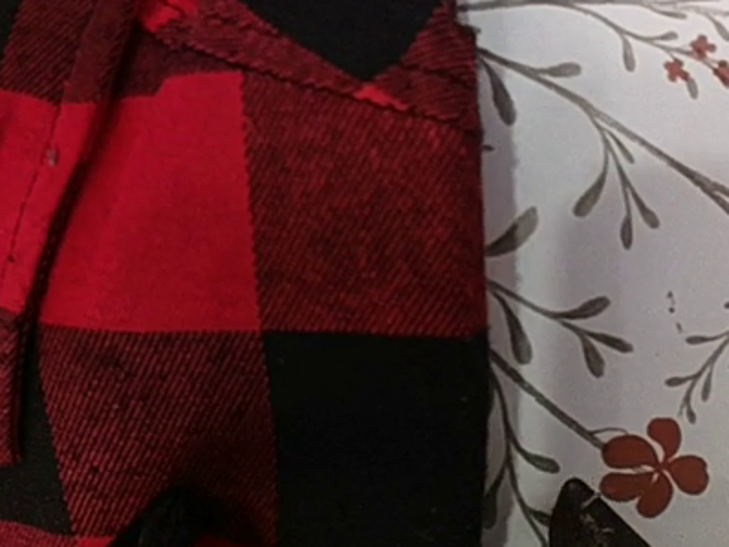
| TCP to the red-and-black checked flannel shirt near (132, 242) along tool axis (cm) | 1.3 |
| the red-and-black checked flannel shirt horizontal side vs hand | left |
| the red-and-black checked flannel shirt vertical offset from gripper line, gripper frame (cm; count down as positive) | -4.5 |
